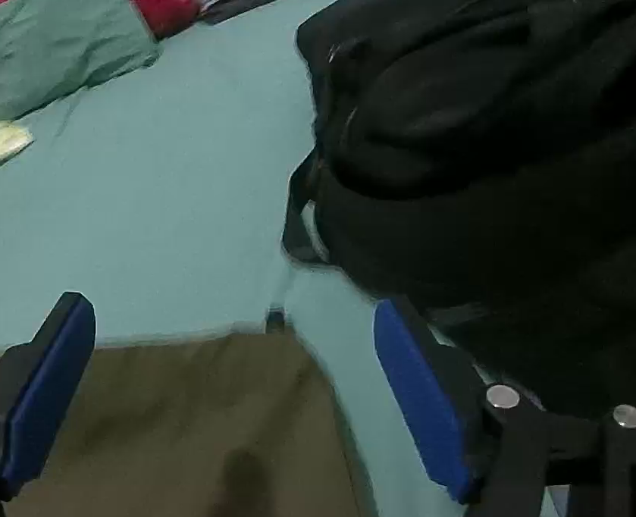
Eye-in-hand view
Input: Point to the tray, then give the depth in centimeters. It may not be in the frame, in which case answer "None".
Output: None
Input: Check whether the distance from the camera to the spot at 519,97 is below 40 cm. Return a boolean.
Output: true
Input: The spot at 174,181 or the spot at 471,455: which one is farther away from the camera?
Output: the spot at 174,181
